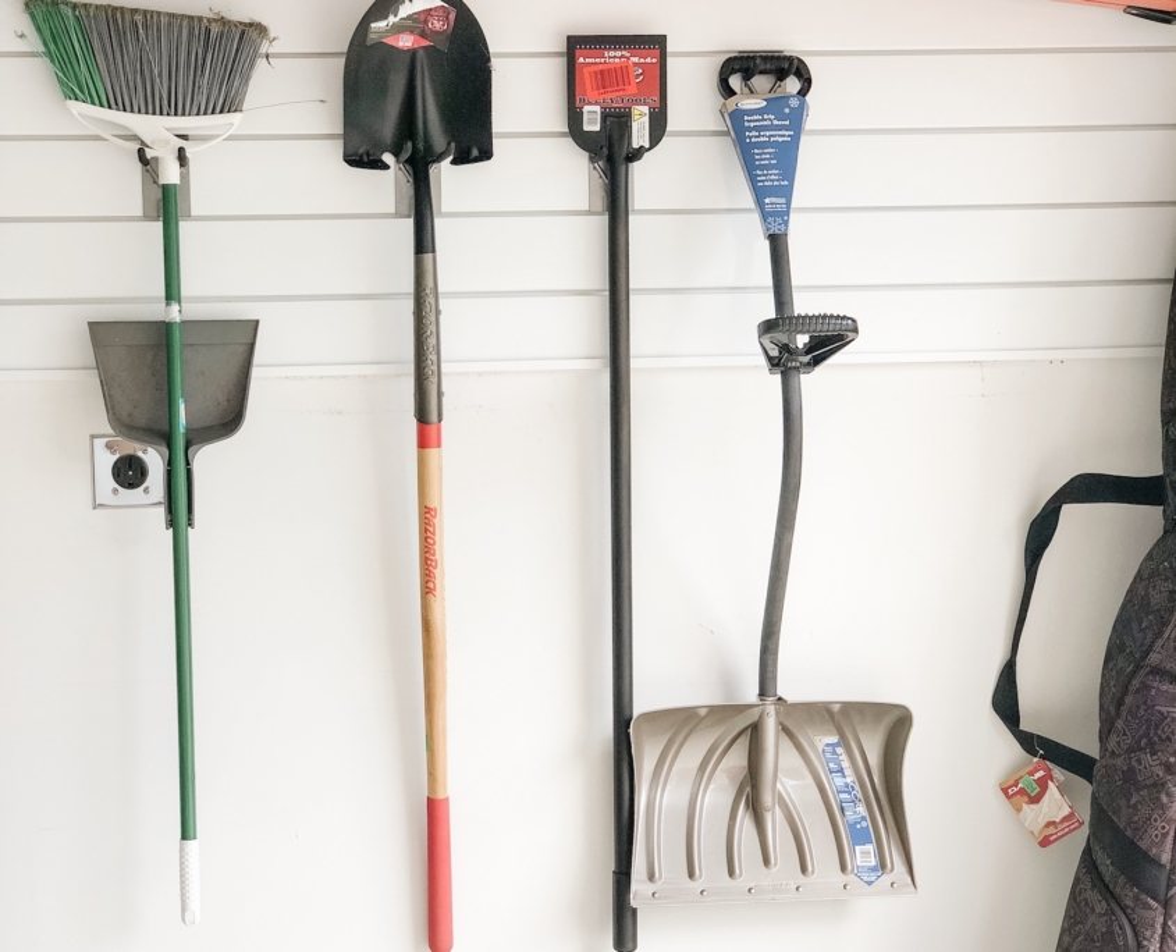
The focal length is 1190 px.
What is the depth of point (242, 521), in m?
1.927
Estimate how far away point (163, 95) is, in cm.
178.8
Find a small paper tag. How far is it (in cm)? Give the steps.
Position in the image: (1041, 803)
Edges: (1019, 771), (1063, 838)
Size in the image = √((1063 − 1019)² + (838 − 771)²) = 80 px
Physical size ≈ 13.5 cm
Depth = focal length × physical size ÷ size in the image = 1190 × 13.5 ÷ 80 = 200.8 cm
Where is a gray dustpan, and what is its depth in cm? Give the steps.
Position in the image: (149, 380)
Edges: (98, 375), (248, 386)
Size in the image = √((248 − 98)² + (386 − 375)²) = 150 px
Physical size ≈ 23.7 cm
Depth = focal length × physical size ÷ size in the image = 1190 × 23.7 ÷ 150 = 188.0 cm
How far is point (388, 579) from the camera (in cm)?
194.8
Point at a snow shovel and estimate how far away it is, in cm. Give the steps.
Position in the image: (771, 730)
Edges: (771, 897), (778, 61)
Size in the image = √((778 − 771)² + (897 − 61)²) = 836 px
Physical size ≈ 135.5 cm
Depth = focal length × physical size ÷ size in the image = 1190 × 135.5 ÷ 836 = 192.9 cm
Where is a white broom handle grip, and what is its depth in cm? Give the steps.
Position in the image: (189, 881)
Edges: (189, 839), (189, 924)
Size in the image = 924 − 839 = 85 px
Physical size ≈ 13.2 cm
Depth = focal length × physical size ÷ size in the image = 1190 × 13.2 ÷ 85 = 184.8 cm
